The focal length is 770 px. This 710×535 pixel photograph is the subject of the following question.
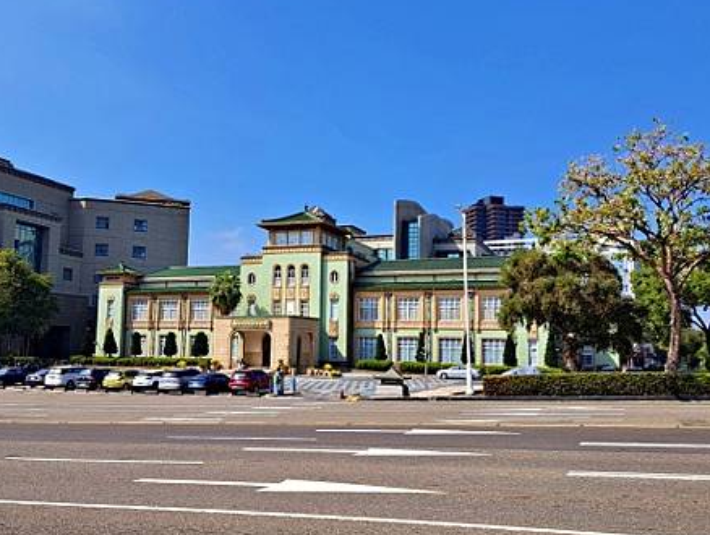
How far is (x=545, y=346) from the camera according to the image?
65.5m

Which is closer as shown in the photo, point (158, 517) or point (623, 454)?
point (158, 517)

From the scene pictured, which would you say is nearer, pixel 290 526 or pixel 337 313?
pixel 290 526

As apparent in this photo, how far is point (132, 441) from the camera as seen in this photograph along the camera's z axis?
53.4 ft

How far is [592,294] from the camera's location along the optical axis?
1996 inches

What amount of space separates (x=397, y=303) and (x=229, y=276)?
17.2m

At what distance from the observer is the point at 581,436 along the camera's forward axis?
16336mm

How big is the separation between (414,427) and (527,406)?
533 inches

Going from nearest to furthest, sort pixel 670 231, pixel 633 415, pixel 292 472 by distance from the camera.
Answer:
pixel 292 472 < pixel 633 415 < pixel 670 231

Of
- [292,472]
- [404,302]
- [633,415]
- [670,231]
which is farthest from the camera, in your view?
[404,302]

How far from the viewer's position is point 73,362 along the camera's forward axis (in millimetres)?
76355

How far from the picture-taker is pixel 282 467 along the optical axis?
1190 cm

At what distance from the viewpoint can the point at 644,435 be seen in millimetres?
16424

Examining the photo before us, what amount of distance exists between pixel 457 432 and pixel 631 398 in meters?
19.2

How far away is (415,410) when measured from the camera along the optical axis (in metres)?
27.3

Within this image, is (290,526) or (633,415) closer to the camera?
(290,526)

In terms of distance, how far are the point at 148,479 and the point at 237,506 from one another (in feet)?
8.85

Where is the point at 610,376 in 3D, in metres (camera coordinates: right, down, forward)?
(11.39, 4.90, 34.91)

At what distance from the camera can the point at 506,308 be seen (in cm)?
5289

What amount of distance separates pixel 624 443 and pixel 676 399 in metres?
20.9

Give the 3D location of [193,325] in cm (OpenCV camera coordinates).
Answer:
(-1668, 597, 7892)

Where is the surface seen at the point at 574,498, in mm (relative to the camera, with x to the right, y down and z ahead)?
(2565, 2705, 9121)

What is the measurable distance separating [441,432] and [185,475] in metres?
7.99
